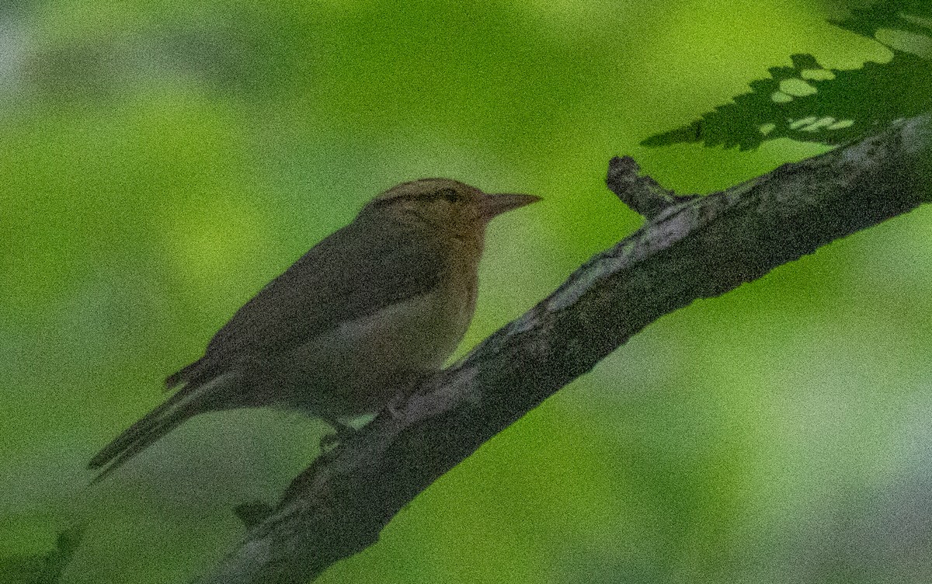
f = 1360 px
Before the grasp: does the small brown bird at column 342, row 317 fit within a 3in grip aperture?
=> Yep.
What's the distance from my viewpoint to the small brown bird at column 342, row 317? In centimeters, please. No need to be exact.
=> 34
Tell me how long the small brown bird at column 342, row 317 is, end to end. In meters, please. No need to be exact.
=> 0.13
